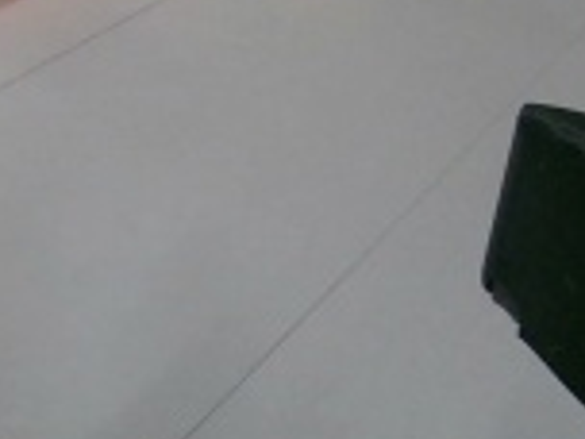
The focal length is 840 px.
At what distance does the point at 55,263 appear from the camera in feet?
0.545

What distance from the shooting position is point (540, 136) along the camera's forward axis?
0.097 meters

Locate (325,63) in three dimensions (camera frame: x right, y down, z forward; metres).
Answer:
(0.008, -0.043, 0.239)

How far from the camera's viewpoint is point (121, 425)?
147mm

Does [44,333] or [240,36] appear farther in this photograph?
[240,36]

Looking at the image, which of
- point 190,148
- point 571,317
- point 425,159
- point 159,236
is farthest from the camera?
point 425,159

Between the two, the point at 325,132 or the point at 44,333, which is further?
the point at 325,132

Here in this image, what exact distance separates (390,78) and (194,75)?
0.056m

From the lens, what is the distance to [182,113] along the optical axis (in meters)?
0.209

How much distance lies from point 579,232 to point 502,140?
0.149 metres

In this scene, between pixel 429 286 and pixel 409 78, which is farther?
pixel 409 78

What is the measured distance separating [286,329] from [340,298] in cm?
1.6

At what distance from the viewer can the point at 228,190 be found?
0.641ft

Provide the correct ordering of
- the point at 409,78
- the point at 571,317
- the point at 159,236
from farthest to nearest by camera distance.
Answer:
the point at 409,78 > the point at 159,236 > the point at 571,317

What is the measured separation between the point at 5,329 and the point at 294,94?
107 mm

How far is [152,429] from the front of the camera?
14.9 cm

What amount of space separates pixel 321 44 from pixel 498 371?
0.107 m

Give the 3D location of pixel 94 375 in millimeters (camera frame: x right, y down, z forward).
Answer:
(-37, 29, 152)

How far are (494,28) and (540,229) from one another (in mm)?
190

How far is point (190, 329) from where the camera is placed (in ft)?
0.543

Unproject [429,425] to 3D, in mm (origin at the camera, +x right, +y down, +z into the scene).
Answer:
(25, 39, 168)

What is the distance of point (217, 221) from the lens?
0.187 m

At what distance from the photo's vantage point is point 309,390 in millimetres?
165
